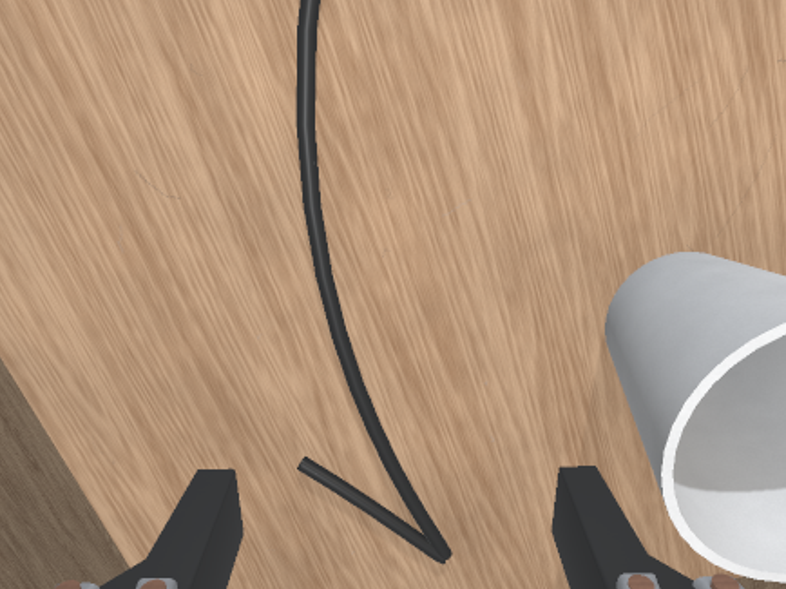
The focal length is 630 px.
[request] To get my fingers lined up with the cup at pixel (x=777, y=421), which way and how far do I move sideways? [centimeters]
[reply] 13.4 cm to the right
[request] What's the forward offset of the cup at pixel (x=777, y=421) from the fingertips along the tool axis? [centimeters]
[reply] approx. 6.6 cm
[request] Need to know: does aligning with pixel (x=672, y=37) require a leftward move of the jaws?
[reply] no
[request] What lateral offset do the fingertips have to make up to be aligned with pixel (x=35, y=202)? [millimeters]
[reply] 137 mm to the left
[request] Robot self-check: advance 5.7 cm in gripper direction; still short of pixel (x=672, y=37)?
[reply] yes
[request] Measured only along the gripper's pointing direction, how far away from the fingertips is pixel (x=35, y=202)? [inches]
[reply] approx. 4.6 in
